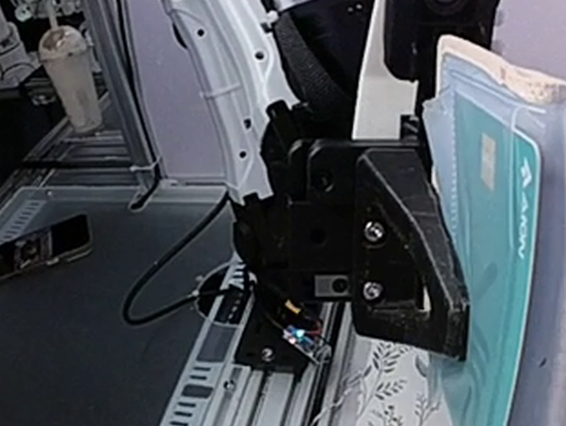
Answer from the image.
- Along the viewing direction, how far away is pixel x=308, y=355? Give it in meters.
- Roughly 0.571 m
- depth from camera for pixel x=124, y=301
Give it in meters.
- Roughly 0.684 m
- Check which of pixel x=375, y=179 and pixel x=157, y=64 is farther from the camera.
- Pixel x=157, y=64
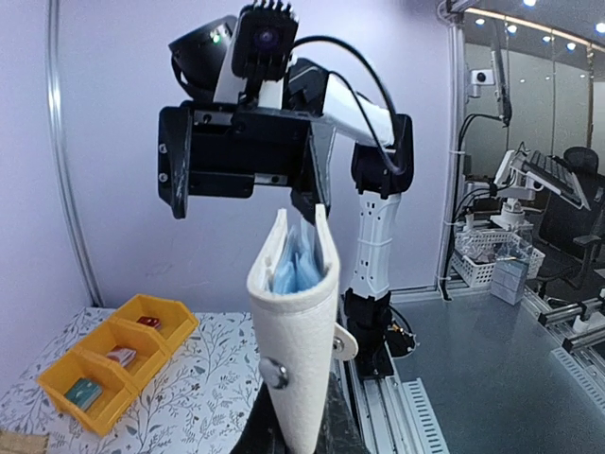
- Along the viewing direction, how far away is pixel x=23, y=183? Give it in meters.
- Roughly 0.578 m
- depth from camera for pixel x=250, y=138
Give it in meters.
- Roughly 0.219 m
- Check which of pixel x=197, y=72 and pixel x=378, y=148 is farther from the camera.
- Pixel x=378, y=148
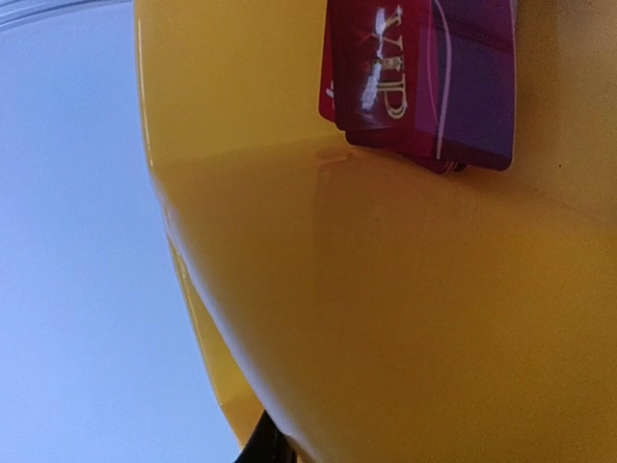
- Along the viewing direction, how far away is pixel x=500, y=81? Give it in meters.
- Roughly 0.065 m
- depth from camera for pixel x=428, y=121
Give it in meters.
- Roughly 0.071 m
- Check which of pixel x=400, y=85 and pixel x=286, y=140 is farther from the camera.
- Pixel x=286, y=140
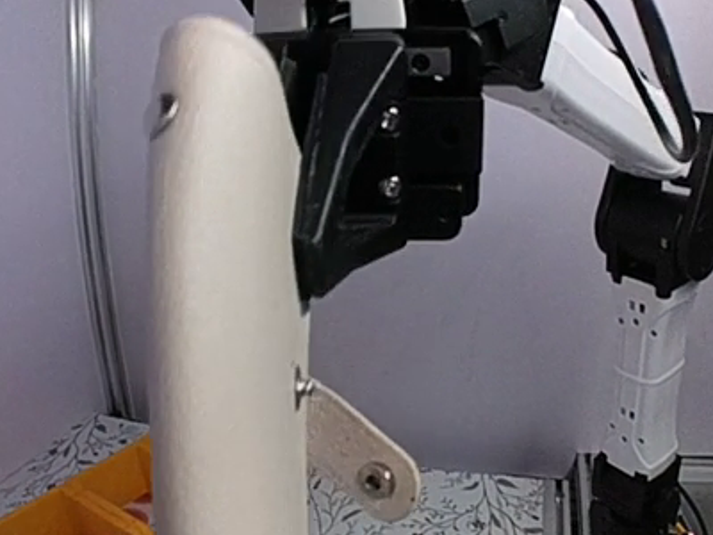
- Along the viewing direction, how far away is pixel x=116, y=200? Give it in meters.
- Roughly 0.879 m
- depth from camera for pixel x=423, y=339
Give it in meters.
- Roughly 0.800 m
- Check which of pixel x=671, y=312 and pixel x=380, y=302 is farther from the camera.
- Pixel x=380, y=302
